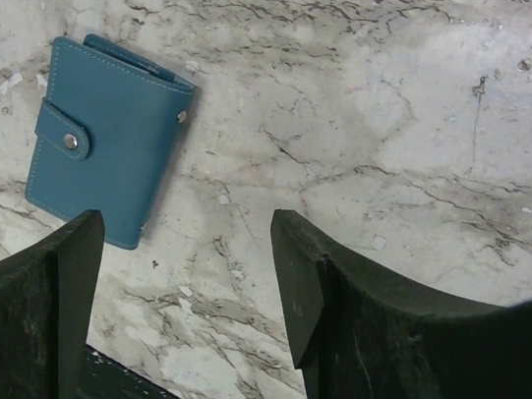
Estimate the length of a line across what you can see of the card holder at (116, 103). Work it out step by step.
Real size ≈ 7.9 cm
Edges: (38, 114), (167, 164)
Size in pixels = √((167 - 38)² + (164 - 114)²) = 138 px
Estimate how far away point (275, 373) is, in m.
0.255
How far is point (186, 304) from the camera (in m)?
0.266
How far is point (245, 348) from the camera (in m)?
0.259
